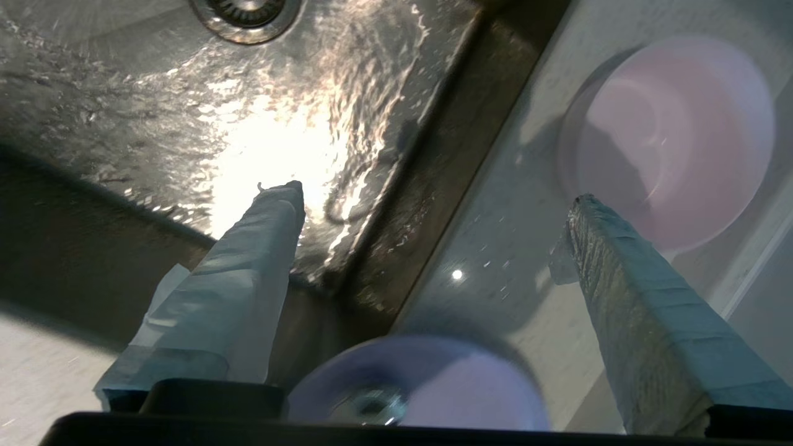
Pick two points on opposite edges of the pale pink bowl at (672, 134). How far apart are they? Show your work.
Actual size ≈ 12.7 cm
Opposite edges: (589, 86), (759, 185)
Size in the image = √((759 − 589)² + (185 − 86)²) = 197 px
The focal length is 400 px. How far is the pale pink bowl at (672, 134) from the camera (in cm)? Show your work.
Distance = focal length × actual size ÷ size in the image = 400 × 12.7 ÷ 197 = 25.8 cm
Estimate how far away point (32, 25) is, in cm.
40.4
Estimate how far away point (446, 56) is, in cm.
45.7
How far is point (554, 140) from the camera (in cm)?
26.5
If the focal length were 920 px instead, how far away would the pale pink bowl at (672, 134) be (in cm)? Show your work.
Distance = focal length × actual size ÷ size in the image = 920 × 12.7 ÷ 197 = 59.3 cm
